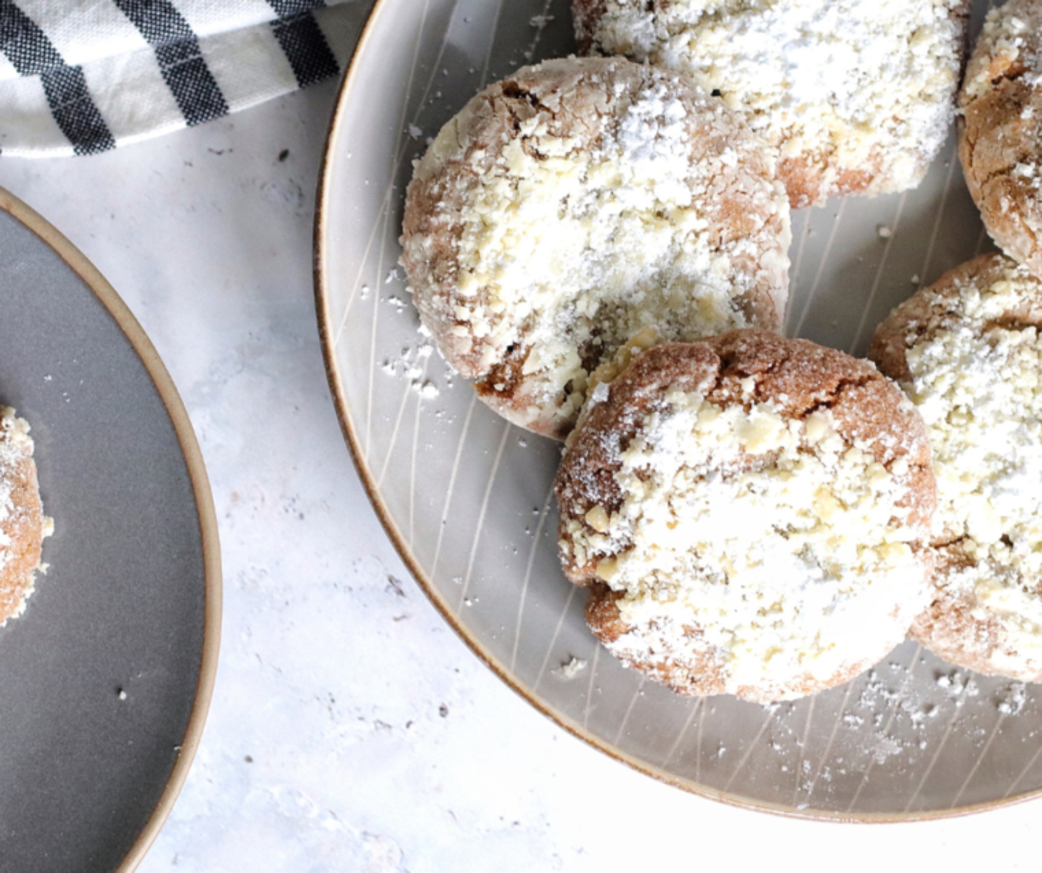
Would you mind estimating how wide the crinkle cookie near (588, 230) is in m? No need to be exact. Tell me briefly. roughly 0.07 m
How far from the camera would you say the crinkle cookie near (588, 230) is in m? No need to be exact. Tell me briefly. That's 0.24 m.
